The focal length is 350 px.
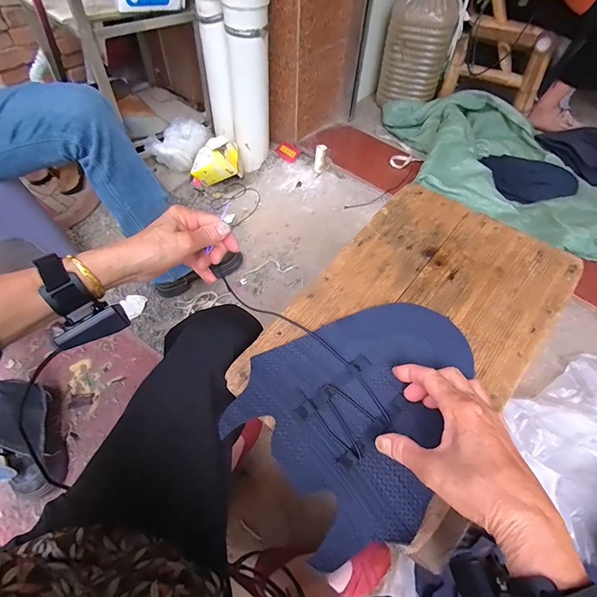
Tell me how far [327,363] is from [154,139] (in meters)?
1.046

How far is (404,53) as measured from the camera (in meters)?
1.130

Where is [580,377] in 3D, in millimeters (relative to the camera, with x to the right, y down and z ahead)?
(588, 165, 735)

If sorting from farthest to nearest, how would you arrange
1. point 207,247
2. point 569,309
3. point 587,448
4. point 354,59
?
1. point 354,59
2. point 569,309
3. point 587,448
4. point 207,247

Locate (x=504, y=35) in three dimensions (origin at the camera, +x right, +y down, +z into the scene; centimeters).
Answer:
(59.7, -76.4, 102.4)

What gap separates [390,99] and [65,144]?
1051 mm

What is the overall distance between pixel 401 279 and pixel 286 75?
860 mm

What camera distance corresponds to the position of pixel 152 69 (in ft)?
4.458

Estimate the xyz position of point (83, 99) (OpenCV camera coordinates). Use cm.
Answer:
(-38.2, -35.4, 62.7)

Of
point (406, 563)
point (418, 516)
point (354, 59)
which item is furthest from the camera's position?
point (354, 59)

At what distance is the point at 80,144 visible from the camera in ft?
2.168

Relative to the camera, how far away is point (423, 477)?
0.873 feet

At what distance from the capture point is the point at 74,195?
1.138 meters

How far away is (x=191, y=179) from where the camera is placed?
1.151 m

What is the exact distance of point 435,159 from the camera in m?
0.993

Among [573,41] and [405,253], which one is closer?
[405,253]

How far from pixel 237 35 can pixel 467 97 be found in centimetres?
74.9

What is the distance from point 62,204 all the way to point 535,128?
61.85 inches

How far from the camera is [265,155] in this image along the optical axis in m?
1.144

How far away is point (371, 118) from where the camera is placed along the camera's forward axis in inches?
48.97

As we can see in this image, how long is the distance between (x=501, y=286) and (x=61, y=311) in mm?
478

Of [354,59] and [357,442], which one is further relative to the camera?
[354,59]

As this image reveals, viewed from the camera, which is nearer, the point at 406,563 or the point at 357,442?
the point at 357,442
